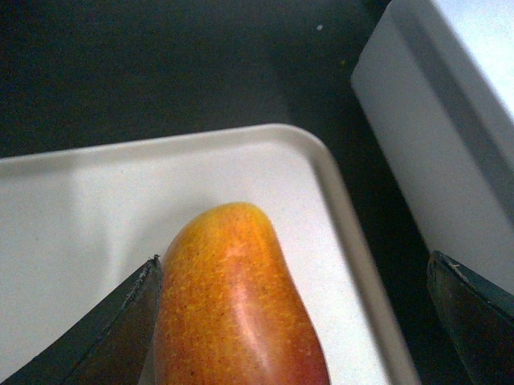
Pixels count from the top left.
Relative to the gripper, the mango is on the left.
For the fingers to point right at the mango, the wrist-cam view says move down.
